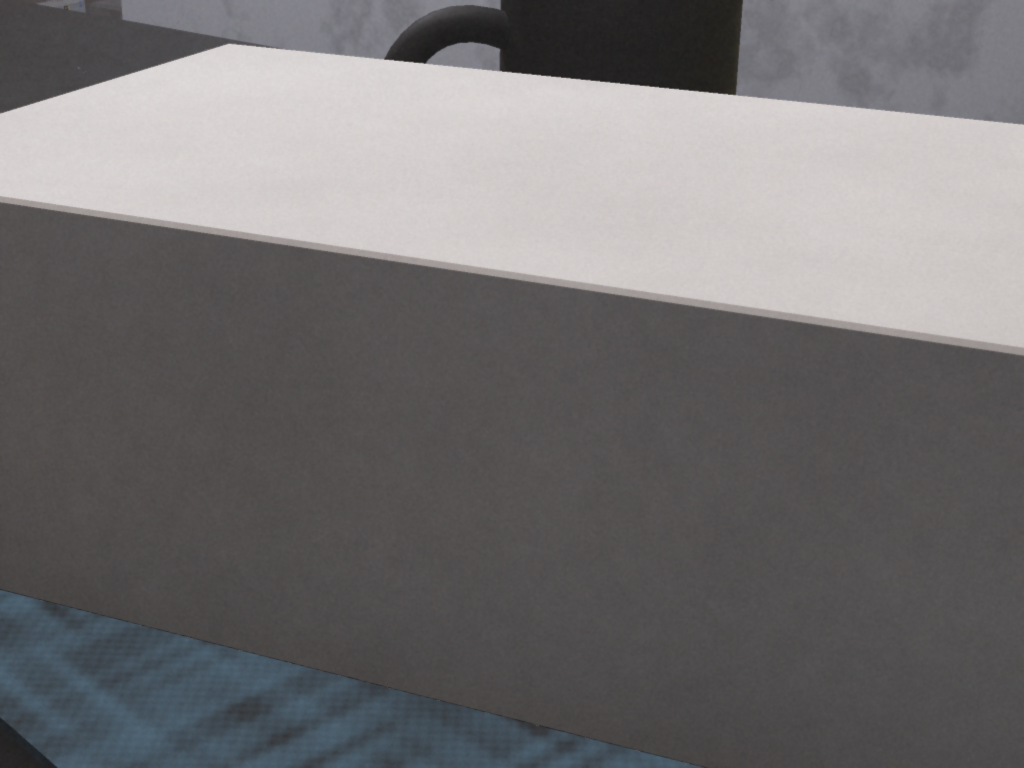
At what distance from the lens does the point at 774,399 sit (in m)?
0.224

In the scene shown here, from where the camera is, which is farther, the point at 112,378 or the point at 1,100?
the point at 1,100

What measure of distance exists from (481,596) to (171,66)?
0.567 feet

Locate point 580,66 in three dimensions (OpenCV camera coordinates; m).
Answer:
(0.018, -0.081, 0.406)

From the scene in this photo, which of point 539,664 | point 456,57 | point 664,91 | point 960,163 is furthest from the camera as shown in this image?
point 456,57

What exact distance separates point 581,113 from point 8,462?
5.31 inches

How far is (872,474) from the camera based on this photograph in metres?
0.222

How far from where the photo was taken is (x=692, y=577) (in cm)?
23.9

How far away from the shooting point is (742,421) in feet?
0.746

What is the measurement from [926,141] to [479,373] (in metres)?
0.123

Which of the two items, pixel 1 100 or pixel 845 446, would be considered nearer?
pixel 845 446

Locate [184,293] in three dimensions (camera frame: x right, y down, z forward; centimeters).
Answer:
(-5.3, -1.5, 25.7)

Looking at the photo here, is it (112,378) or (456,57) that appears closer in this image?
(112,378)

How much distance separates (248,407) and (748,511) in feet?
0.276

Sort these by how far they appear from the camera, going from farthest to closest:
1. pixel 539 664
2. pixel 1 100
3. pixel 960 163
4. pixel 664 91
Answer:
1. pixel 1 100
2. pixel 664 91
3. pixel 960 163
4. pixel 539 664

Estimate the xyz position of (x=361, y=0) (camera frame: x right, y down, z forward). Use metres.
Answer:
(-0.099, -0.252, 1.042)

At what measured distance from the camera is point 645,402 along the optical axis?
0.761 ft

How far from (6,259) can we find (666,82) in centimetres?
19.5

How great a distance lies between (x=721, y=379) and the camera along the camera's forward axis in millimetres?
226

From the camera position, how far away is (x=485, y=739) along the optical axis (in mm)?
258

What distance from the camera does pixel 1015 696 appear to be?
226 millimetres

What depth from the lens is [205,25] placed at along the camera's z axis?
114.0 centimetres

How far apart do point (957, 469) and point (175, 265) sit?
0.412 feet
